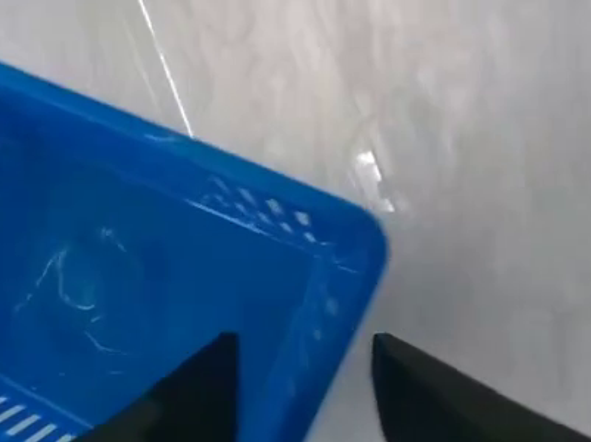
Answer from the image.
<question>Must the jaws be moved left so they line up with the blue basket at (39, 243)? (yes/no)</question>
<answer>Yes</answer>
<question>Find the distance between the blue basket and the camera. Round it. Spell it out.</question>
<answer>Eighteen centimetres</answer>
